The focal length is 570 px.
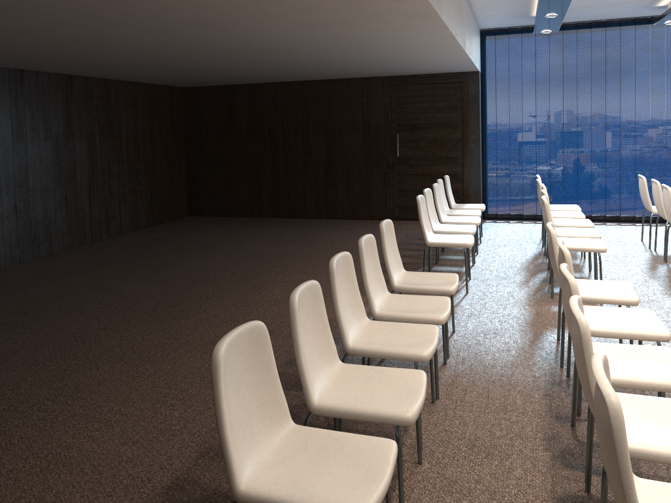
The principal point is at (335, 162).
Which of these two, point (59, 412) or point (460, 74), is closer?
point (59, 412)

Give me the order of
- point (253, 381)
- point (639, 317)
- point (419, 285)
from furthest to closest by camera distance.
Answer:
point (419, 285) → point (639, 317) → point (253, 381)

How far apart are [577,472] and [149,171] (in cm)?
851

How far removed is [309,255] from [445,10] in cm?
364

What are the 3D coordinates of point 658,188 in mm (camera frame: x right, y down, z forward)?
(3690, 291, 6554)

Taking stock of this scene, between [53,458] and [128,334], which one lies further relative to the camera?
[128,334]

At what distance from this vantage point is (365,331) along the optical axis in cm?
319

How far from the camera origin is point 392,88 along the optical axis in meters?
9.70

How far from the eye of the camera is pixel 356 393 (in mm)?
2460

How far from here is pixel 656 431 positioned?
6.85 ft

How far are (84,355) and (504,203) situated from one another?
7.08 meters

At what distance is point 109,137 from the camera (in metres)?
8.90

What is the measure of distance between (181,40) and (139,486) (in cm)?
391

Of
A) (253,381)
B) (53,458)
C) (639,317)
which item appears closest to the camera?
(253,381)

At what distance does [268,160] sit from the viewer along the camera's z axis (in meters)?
10.4

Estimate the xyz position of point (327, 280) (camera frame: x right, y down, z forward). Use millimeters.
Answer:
(-86, 1238, 6034)

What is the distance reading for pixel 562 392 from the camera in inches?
133

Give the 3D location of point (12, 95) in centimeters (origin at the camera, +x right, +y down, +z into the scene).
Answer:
(-405, -85, 718)

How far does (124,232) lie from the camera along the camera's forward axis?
920 cm

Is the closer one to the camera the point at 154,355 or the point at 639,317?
the point at 639,317

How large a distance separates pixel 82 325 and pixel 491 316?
3.42 meters

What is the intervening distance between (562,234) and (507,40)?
451cm

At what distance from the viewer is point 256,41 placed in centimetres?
560
